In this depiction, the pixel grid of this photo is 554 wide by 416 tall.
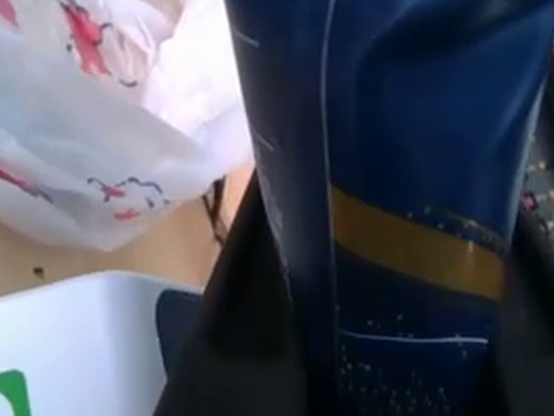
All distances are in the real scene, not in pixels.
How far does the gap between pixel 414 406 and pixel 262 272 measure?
0.082 ft

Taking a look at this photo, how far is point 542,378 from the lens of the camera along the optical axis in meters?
0.074

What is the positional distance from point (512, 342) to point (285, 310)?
2.6 centimetres

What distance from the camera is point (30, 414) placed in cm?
14.6

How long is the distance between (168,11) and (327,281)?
1.199ft

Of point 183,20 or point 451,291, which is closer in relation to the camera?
point 451,291

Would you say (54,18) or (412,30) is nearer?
(412,30)

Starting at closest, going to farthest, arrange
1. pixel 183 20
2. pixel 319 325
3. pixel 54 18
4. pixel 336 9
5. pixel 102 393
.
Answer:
pixel 336 9 < pixel 319 325 < pixel 102 393 < pixel 54 18 < pixel 183 20

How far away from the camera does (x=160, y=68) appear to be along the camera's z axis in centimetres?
36.5

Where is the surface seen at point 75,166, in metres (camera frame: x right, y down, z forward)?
(-0.064, -0.013, 0.229)

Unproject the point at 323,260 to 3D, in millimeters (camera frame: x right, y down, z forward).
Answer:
(5, 5, 67)

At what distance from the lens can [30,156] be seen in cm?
21.1

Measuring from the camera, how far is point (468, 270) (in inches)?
2.62

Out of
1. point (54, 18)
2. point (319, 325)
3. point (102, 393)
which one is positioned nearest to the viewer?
point (319, 325)

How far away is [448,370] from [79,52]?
302 mm

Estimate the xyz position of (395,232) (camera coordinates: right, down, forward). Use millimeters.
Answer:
(11, 2, 63)

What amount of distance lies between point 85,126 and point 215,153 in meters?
0.087

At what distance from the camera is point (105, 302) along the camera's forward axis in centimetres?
15.2

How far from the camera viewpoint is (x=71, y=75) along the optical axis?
225 millimetres

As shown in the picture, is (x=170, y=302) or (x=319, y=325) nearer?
(x=319, y=325)

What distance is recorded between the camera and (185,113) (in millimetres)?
350

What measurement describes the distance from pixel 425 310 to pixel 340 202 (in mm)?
16

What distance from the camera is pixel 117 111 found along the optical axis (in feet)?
0.803
